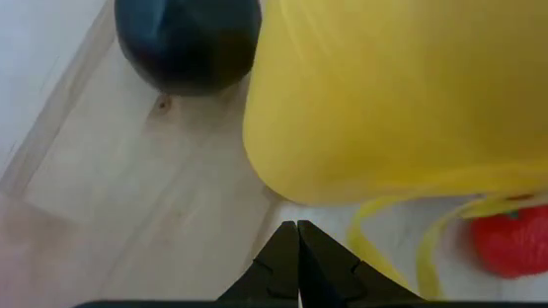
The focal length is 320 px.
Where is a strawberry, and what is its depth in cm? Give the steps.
Pixel: (527, 238)
Opposite edges: (519, 210), (533, 274)
Size in the image = √((533 - 519)² + (274 - 210)²) = 66 px
Actual size ≈ 2.9 cm
Depth = focal length × actual size / size in the image = 320 × 2.9 / 66 = 14.1 cm
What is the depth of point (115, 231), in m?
0.145
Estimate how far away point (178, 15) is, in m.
0.107
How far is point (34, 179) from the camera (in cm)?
14.3
